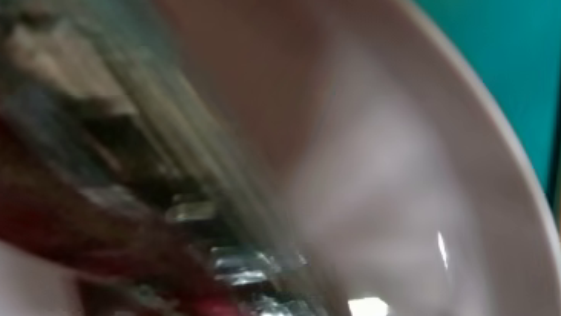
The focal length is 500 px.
What depth does the camera see point <382, 79> at in cm?
approximately 8.2 cm
Let me check the distance from point <382, 79> to point <104, 200>. Report lengths in cm.
approximately 4.9 cm
Let me know the depth of point <390, 37>. Report lengths in cm.
approximately 7.9 cm
